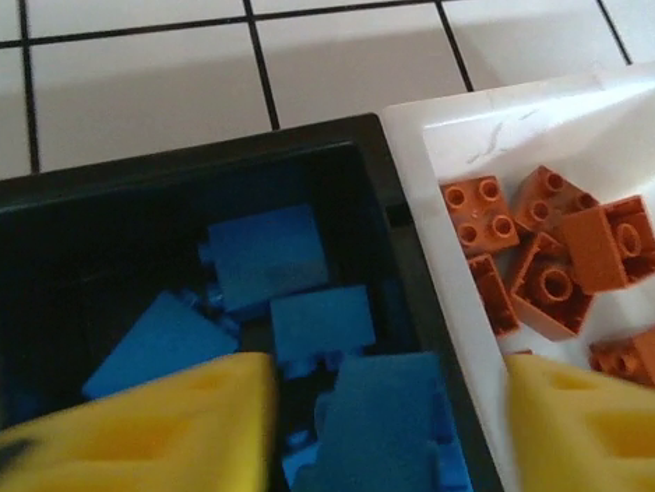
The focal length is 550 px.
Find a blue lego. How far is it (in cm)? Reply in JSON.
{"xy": [324, 323], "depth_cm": 17.6}
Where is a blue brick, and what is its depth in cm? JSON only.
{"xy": [268, 256], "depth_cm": 19.5}
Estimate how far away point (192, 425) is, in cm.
6.7
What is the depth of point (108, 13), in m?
0.257
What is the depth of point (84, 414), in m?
0.069
